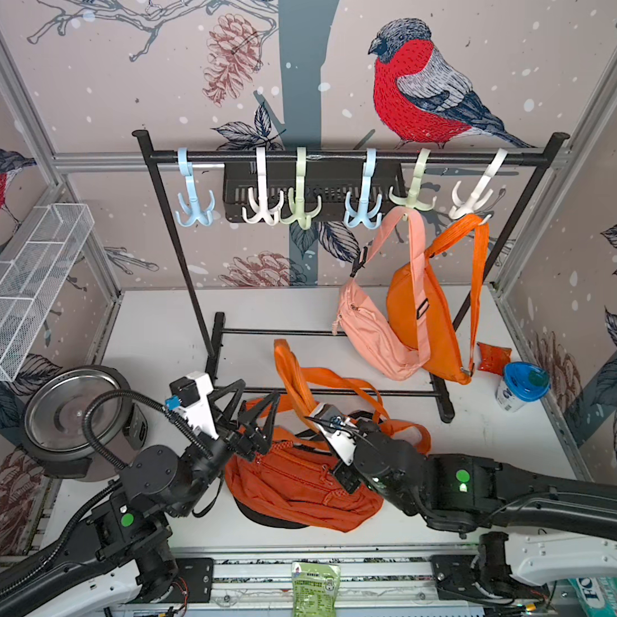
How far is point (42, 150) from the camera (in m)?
0.908
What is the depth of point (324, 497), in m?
0.789
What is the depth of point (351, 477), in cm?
61.5
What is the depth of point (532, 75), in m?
0.838
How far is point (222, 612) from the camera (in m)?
0.717
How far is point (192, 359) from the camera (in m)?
1.070
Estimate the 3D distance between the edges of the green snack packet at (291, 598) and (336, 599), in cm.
8.0
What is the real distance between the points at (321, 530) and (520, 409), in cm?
55.5
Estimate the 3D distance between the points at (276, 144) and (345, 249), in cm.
36.5
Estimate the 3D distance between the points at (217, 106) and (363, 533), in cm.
92.3
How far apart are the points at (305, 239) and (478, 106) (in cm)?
51.2
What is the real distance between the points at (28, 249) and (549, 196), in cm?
120.3
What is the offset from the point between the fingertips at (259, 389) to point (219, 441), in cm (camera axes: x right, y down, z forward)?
-5.2, 6.2, -6.7
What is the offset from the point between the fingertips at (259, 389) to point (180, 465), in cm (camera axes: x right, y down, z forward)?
-8.6, 6.8, -14.5
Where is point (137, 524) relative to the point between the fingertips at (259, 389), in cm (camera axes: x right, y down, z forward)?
-14.6, 15.2, -12.0
